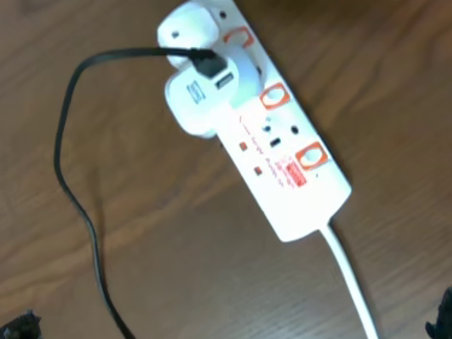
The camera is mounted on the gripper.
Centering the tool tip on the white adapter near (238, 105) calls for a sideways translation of 8 mm right.
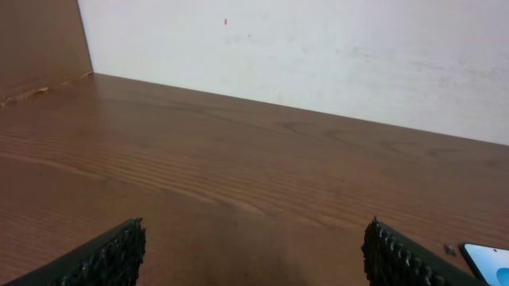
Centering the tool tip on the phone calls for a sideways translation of 261 mm right.
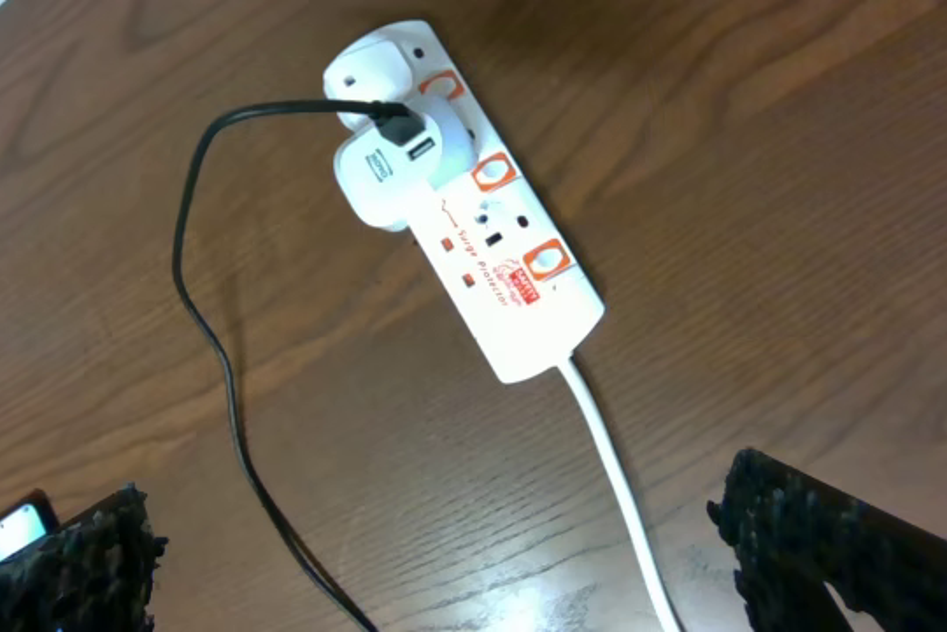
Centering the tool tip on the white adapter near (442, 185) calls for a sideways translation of 12 mm right.
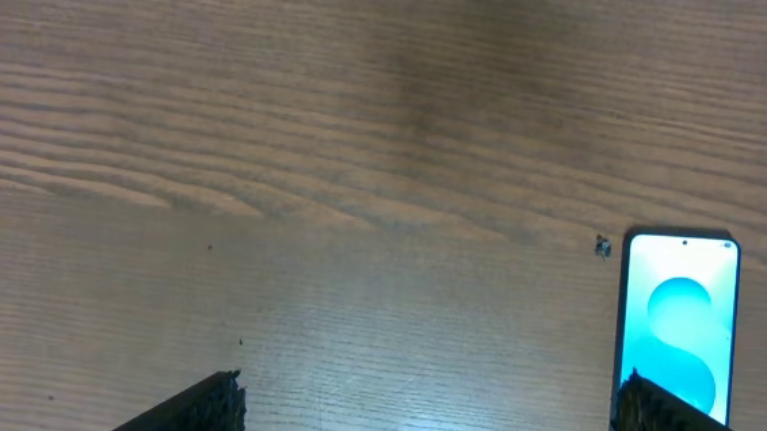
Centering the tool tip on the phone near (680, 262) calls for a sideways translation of 161 mm right.
